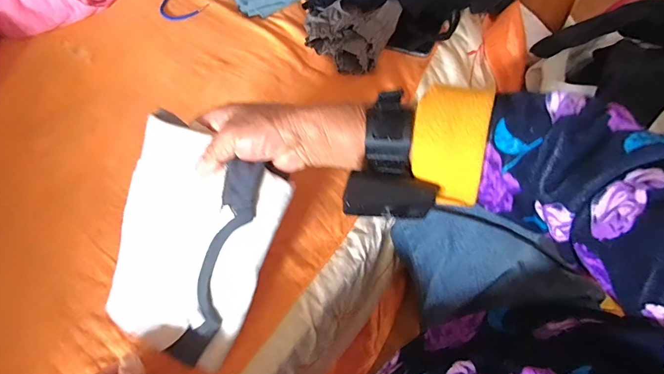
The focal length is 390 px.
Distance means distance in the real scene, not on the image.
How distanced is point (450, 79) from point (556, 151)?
33.8 cm

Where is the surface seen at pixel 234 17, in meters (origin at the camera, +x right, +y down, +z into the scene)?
(-0.164, -0.284, 0.646)

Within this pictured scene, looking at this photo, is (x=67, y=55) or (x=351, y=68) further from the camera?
(x=67, y=55)

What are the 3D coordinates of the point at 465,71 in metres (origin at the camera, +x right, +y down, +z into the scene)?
(0.199, -0.173, 0.585)

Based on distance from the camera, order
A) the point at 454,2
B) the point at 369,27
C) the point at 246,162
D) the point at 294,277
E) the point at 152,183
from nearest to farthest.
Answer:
1. the point at 246,162
2. the point at 152,183
3. the point at 294,277
4. the point at 369,27
5. the point at 454,2

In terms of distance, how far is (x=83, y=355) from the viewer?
43.6 centimetres

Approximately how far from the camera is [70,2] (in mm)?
655

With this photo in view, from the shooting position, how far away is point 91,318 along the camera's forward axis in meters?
0.450

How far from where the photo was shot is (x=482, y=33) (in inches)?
23.43

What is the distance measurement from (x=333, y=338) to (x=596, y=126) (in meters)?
0.380

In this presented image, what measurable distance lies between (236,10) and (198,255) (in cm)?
46.0

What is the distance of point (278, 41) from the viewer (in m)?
0.615

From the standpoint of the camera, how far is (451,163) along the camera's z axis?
301 millimetres

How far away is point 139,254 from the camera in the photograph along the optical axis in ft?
1.323

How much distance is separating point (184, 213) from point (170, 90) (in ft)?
0.998

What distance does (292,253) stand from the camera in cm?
48.3

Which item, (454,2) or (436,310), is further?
(454,2)

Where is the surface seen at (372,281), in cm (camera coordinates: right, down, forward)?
(5.5, 12.8, 54.2)

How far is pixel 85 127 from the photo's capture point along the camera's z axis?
57.2cm

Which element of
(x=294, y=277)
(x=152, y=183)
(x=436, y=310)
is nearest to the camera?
(x=152, y=183)

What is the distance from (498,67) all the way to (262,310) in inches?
18.79

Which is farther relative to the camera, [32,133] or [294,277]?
[32,133]

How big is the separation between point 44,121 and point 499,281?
2.140 feet
